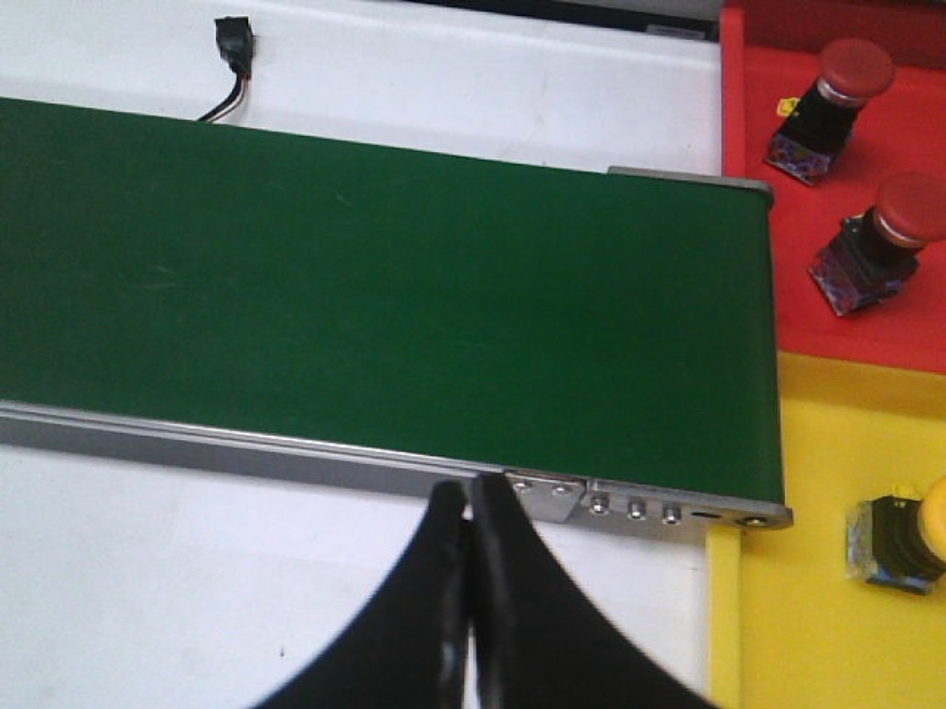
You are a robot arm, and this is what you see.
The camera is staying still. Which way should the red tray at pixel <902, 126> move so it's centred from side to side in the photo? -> left
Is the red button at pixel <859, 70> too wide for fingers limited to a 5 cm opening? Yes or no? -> no
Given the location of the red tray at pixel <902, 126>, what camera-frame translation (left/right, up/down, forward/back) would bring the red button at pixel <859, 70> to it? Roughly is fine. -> right by 7 cm, then down by 0 cm, then forward by 9 cm
